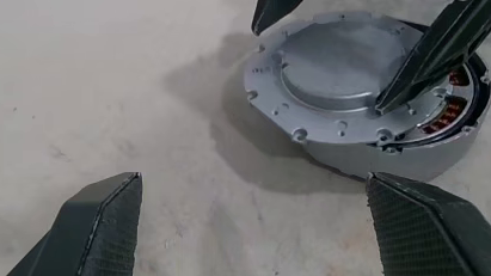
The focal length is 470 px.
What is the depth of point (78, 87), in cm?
27.4
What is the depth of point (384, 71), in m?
0.208
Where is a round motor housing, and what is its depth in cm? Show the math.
Pixel: (315, 78)
Opposite edges: (261, 45), (471, 142)
Apparent size = sqrt((471 - 261)**2 + (142 - 45)**2) = 231 px
Actual size ~ 10.8 cm
Depth = focal length * actual size / apparent size = 470 * 10.8 / 231 = 22.0 cm
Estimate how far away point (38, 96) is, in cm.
27.5
